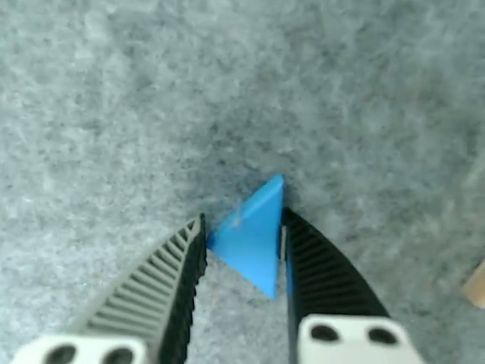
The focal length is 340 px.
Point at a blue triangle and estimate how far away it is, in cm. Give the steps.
Position in the image: (245, 240)
Opposite edges: (211, 232), (279, 236)
Size in pixels = √((279 − 211)² + (236 − 232)²) = 68 px
Physical size ≈ 2.4 cm
Distance from the camera = focal length × physical size / size in pixels = 340 × 2.4 / 68 = 12.0 cm
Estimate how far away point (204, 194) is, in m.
0.116
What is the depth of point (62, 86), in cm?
10.0
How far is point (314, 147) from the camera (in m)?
0.111
